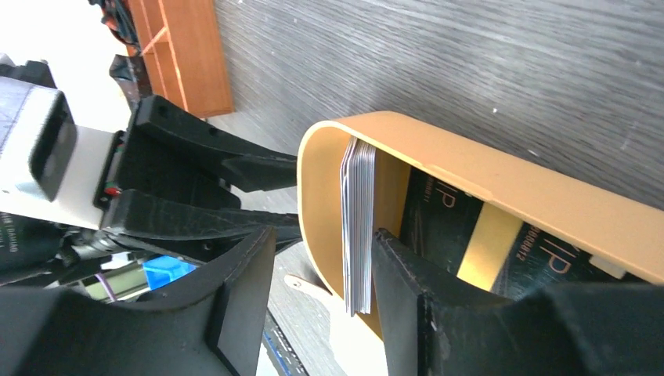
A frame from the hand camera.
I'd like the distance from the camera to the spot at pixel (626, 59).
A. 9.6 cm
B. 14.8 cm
A
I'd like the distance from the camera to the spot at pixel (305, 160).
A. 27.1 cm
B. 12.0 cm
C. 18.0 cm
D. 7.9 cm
C
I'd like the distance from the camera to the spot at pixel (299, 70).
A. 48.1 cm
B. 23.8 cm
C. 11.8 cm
B
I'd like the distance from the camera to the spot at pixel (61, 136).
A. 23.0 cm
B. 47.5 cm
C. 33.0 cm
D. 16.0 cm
D
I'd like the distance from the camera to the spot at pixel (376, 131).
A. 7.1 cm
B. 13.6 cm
B
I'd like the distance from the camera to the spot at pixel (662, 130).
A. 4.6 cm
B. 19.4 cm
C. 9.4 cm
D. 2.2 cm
C
